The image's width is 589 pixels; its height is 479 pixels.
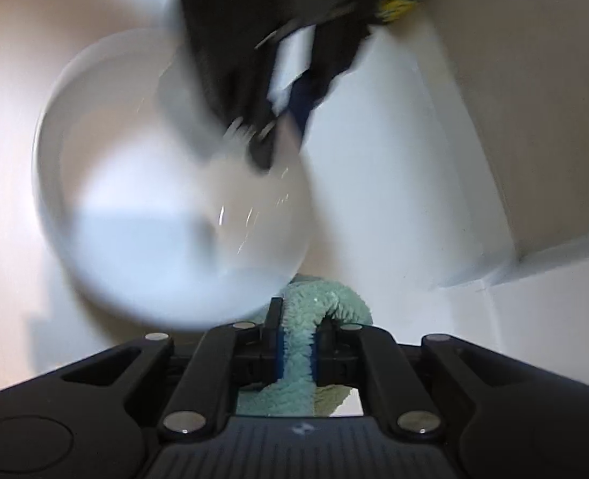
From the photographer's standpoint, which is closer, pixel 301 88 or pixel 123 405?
pixel 123 405

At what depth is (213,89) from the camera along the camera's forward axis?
0.634 feet

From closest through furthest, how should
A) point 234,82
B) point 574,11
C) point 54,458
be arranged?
point 54,458
point 234,82
point 574,11

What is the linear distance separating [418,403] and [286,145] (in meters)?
0.213

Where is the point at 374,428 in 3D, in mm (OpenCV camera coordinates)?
(13, 31, 60)

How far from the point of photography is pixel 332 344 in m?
0.103

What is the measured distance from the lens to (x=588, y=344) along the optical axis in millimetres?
357

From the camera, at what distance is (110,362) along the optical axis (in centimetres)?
7.8

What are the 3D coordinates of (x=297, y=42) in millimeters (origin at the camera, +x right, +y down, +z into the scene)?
(1, -196, 364)

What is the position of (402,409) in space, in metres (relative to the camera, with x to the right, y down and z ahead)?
(0.019, 0.030, 0.065)

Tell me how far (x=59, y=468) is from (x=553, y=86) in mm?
634

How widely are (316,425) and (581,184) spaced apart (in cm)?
56.1

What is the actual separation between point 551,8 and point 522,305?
16.83 inches

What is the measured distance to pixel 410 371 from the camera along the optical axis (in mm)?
78

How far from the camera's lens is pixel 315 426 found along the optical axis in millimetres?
61

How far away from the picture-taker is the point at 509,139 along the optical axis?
0.520m

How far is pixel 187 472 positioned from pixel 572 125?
0.603 metres

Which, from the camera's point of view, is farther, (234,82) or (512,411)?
(234,82)

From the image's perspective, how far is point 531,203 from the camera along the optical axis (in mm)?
507

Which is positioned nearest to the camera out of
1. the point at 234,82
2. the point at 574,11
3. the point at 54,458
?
the point at 54,458

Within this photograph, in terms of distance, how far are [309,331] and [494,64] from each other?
1.888ft

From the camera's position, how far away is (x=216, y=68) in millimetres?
180

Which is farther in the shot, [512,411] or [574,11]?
[574,11]
